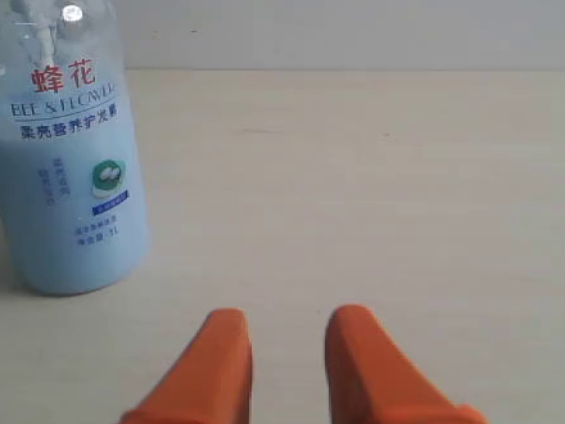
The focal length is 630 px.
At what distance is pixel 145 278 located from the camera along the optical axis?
41.3cm

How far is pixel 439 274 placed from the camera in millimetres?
417

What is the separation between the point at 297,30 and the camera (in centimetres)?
66.2

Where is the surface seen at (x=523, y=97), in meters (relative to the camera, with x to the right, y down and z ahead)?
(0.242, -0.116, 0.636)

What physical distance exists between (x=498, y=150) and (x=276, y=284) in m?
0.256

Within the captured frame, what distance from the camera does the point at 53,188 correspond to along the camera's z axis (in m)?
0.349

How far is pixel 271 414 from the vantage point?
0.329 m

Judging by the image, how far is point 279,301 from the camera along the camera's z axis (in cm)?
39.6

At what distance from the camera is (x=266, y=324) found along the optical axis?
380mm

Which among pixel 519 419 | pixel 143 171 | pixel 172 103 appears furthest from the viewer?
pixel 172 103

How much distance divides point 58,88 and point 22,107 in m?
0.021

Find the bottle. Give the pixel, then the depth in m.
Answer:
(59, 141), 0.336 m

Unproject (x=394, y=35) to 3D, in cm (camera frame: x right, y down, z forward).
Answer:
(11.9, -18.7, 66.2)

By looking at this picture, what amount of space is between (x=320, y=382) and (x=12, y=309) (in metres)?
0.193

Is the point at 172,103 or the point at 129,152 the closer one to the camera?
the point at 129,152

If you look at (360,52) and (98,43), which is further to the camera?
(360,52)

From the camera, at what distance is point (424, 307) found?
1.285 feet

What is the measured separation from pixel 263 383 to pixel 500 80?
0.467m
